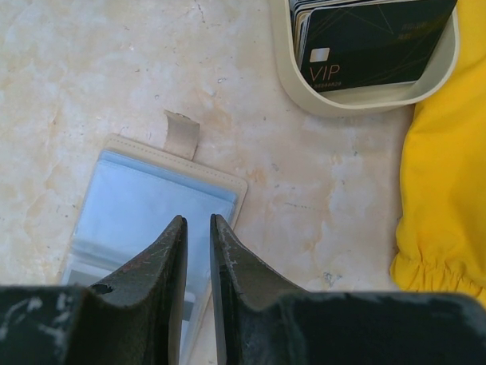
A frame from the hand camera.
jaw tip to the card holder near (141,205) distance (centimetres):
9.2
